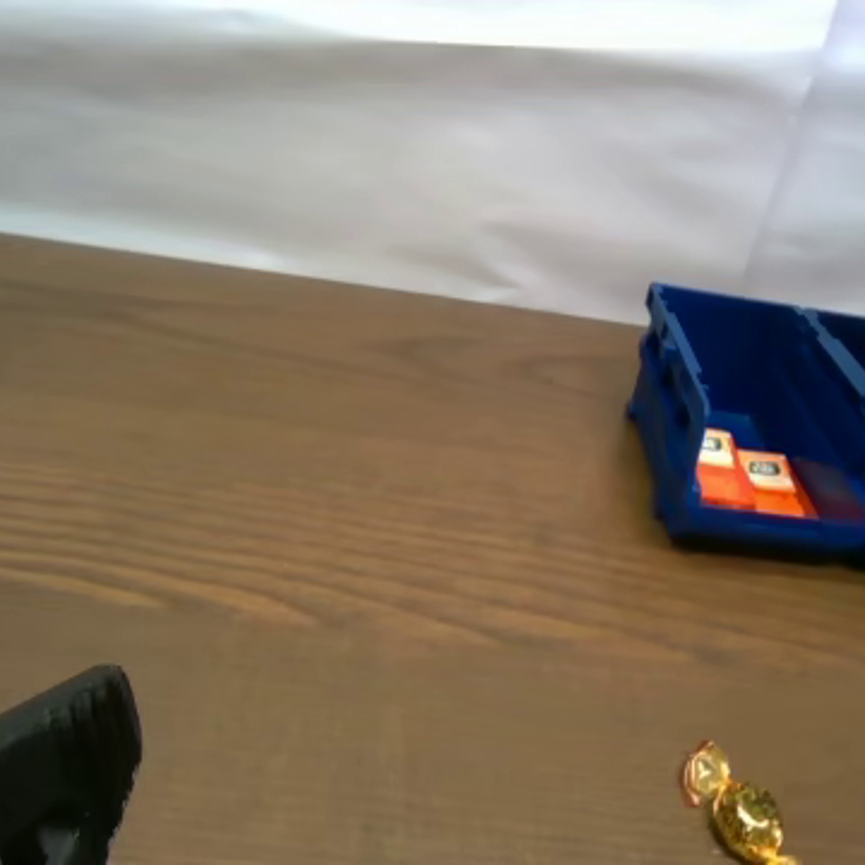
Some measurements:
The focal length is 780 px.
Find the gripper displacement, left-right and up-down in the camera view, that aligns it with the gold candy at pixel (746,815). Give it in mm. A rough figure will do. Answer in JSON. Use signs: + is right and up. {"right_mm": 77, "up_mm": -158}
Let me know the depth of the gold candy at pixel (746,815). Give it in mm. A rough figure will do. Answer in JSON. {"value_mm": 262}
